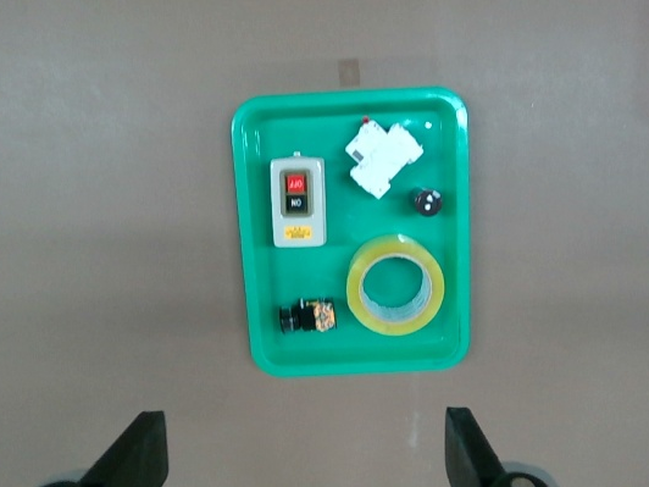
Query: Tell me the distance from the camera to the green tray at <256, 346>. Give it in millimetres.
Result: Estimated at 575mm.
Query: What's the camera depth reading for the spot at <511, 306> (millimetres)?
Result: Estimated at 581mm.
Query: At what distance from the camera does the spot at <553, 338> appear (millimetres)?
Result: Estimated at 586mm.
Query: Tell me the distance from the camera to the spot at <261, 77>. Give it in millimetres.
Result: The depth is 542mm.
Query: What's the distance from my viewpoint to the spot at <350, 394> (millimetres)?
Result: 611mm from the camera.
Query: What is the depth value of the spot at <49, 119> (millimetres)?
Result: 561mm from the camera.
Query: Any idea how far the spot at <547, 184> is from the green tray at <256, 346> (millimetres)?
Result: Best guess: 397mm.
